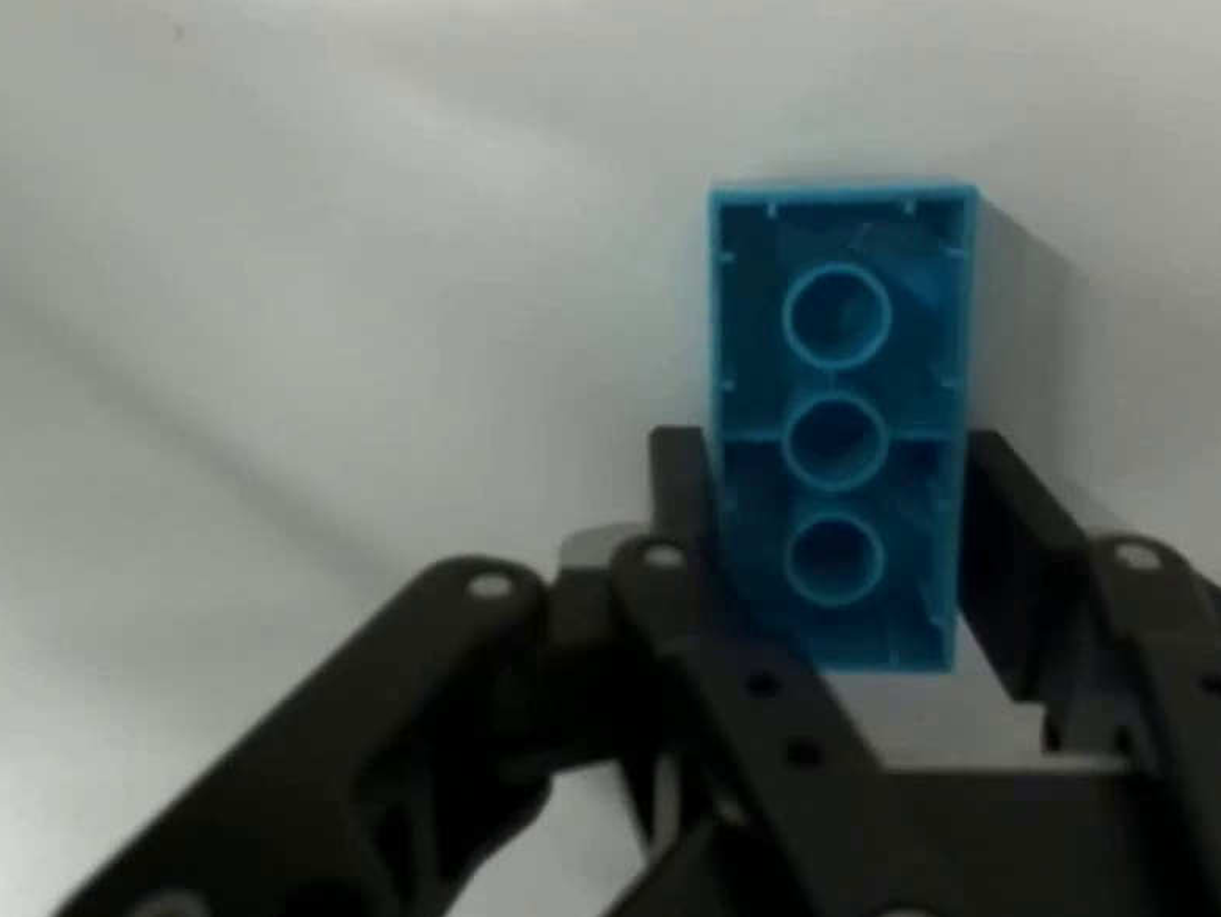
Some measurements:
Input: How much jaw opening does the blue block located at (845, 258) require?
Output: About 0.031 m.
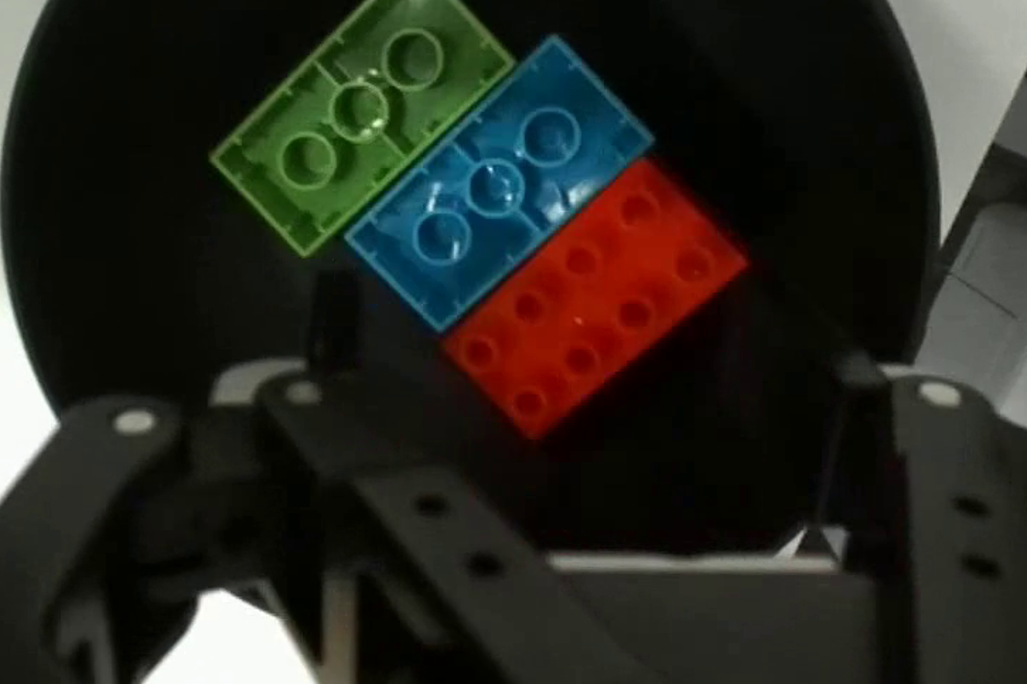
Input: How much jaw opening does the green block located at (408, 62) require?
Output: About 0.031 m.
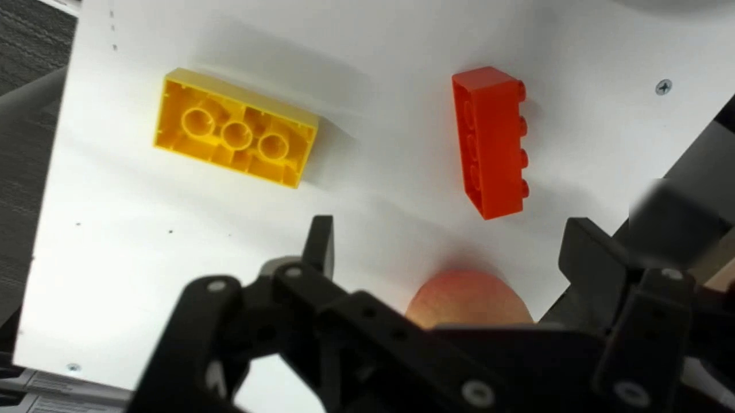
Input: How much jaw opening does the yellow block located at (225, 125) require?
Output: About 0.035 m.
